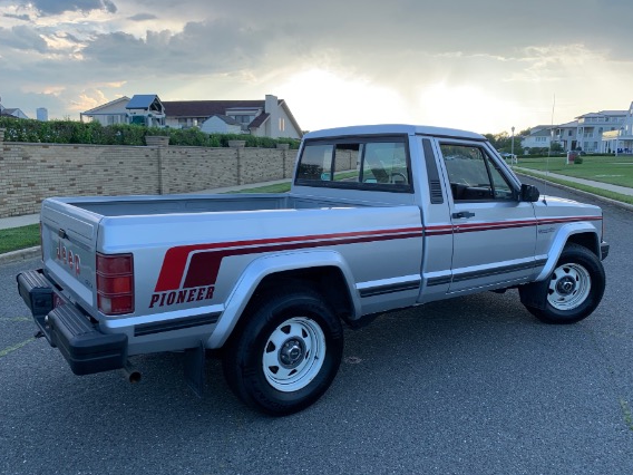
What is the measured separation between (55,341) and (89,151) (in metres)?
12.9

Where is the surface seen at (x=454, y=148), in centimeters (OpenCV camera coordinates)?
(119, -76, 449)

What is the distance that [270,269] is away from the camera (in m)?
3.28

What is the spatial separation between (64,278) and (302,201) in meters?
2.40

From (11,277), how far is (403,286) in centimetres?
583

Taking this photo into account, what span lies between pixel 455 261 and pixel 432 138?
3.41 ft

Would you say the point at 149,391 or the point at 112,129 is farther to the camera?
the point at 112,129

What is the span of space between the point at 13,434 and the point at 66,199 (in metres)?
1.79

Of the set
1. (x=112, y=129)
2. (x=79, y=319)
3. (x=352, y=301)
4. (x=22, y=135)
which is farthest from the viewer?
(x=112, y=129)

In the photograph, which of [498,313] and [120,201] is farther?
[498,313]

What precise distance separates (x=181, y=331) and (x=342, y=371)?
1670 mm

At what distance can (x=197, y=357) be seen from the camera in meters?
3.23

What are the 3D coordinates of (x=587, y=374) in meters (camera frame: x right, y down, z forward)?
(2.21, 1.11, 4.22)

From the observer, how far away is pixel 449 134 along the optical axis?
447 cm

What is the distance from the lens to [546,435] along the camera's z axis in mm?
3319

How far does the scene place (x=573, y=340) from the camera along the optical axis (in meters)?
4.98

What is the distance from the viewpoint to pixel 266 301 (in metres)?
3.42

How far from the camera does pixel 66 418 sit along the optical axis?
11.6ft

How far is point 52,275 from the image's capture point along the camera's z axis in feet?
12.8

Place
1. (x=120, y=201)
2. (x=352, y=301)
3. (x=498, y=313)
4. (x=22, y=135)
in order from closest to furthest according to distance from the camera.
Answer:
(x=352, y=301), (x=120, y=201), (x=498, y=313), (x=22, y=135)

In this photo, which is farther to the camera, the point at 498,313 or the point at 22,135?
the point at 22,135

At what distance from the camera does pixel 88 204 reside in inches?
175

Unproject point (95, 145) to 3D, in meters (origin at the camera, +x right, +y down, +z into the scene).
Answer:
(-6.32, -2.63, 15.00)
